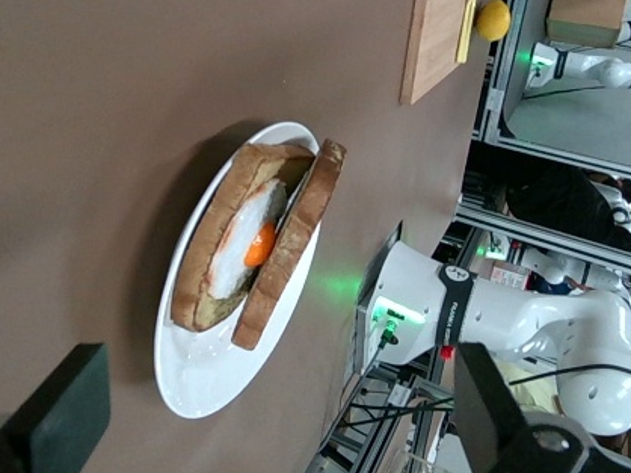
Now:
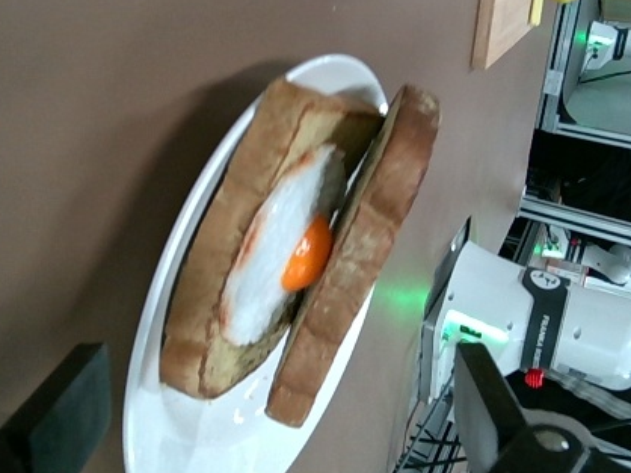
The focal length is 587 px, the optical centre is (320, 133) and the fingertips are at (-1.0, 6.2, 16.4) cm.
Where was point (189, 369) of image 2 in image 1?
[187, 310]
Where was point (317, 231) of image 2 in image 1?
[266, 231]
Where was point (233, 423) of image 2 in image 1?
[210, 356]
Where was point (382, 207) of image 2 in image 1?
[304, 218]
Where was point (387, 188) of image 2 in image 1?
[307, 207]
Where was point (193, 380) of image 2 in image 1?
[190, 317]
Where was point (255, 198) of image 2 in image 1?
[231, 211]
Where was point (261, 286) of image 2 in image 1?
[232, 263]
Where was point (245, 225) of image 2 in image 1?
[224, 227]
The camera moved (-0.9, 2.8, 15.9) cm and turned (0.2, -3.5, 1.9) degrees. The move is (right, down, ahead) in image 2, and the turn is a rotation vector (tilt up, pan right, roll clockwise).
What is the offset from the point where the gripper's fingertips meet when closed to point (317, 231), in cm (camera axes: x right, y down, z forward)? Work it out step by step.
In image 1: (266, 231)
Lens distortion: small
With the camera's turn undone = (266, 231) rotated by (-0.2, 3.5, -1.9) degrees = (305, 234)
Disparity in x = 305 - 317 = -12 px
Pixels from centre = 305 - 320 = -15 px
Depth = (focal length * move right - pixels from centre * move ahead) / disparity = (587 * (-0.9) - (-15) * 15.9) / (-12) = (-528.3 - (-238.5)) / (-12) = -289.8 / (-12) = 24.2 cm
Right of the camera = (x - centre x) * depth / focal length = (317 - 320) * 24.2 / 587 = -0.1 cm
Down from the camera = (y - centre y) * depth / focal length = (231 - 133) * 24.2 / 587 = 4.0 cm
From the fingertips = (right, down, depth) - fingertips = (-0.1, 4.0, 24.2) - (-1.0, 6.2, 16.4) = (0.9, -2.2, 7.8) cm
Between the fingers? no
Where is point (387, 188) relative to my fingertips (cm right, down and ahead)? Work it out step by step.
In image 1: (307, 207)
Lens distortion: small
With the camera's turn undone = (307, 207) rotated by (-0.2, 3.5, -1.9) degrees = (345, 209)
Disparity in x = 345 - 387 = -42 px
Pixels from centre = 345 - 320 = 25 px
Depth = (focal length * move right - pixels from centre * move ahead) / disparity = (587 * (-0.9) - 25 * 15.9) / (-42) = (-528.3 - 397.5) / (-42) = -925.8 / (-42) = 22.0 cm
Right of the camera = (x - centre x) * depth / focal length = (387 - 320) * 22.0 / 587 = 2.5 cm
Down from the camera = (y - centre y) * depth / focal length = (188 - 133) * 22.0 / 587 = 2.1 cm
From the fingertips = (right, down, depth) - fingertips = (2.5, 2.1, 22.0) - (-1.0, 6.2, 16.4) = (3.5, -4.1, 5.6) cm
Between the fingers? no
